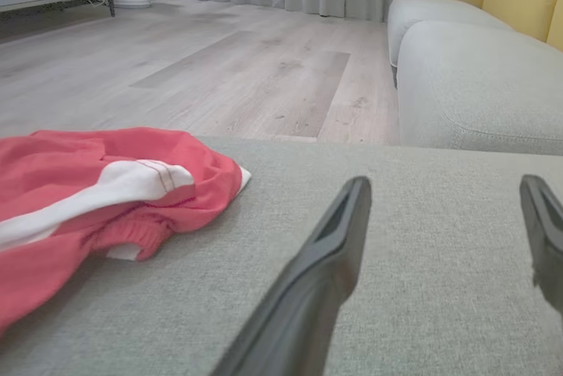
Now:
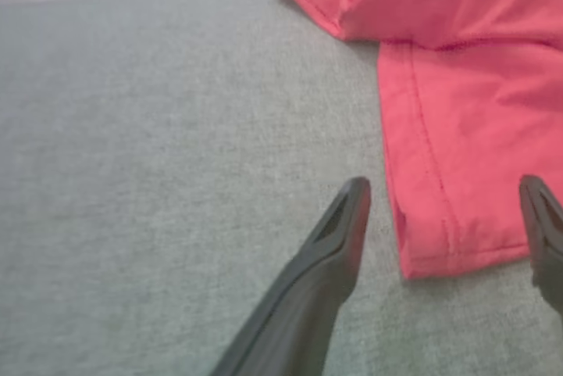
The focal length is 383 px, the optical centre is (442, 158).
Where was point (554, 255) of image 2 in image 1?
on the gripper
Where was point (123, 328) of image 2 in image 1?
[403, 327]
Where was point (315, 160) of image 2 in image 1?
[479, 259]
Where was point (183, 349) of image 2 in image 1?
[434, 341]
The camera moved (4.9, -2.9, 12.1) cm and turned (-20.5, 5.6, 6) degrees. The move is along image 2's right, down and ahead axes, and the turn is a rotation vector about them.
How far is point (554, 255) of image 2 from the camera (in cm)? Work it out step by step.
Same point in image 1: it moves with the camera, so can't triangulate
Depth ~ 8.1 cm
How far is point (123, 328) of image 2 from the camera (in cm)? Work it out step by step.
Same point in image 1: (403, 327)
Lens distortion: too large to triangulate
Depth ~ 9.8 cm
